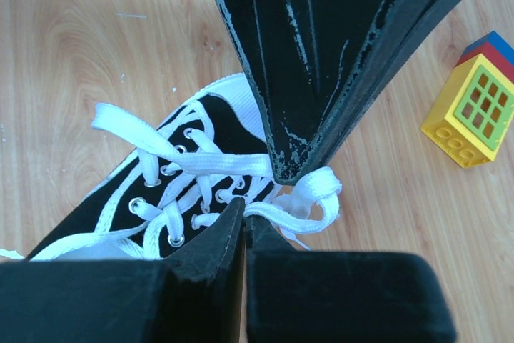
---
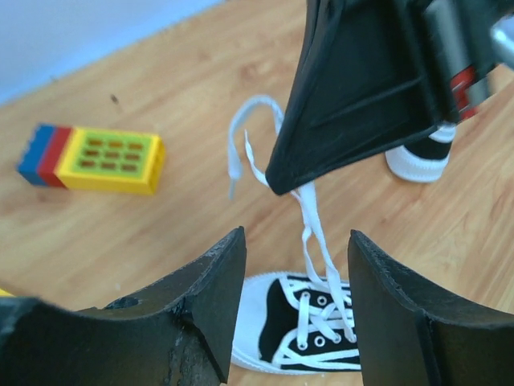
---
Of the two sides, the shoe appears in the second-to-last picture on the left.
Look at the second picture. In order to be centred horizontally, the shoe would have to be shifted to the left.
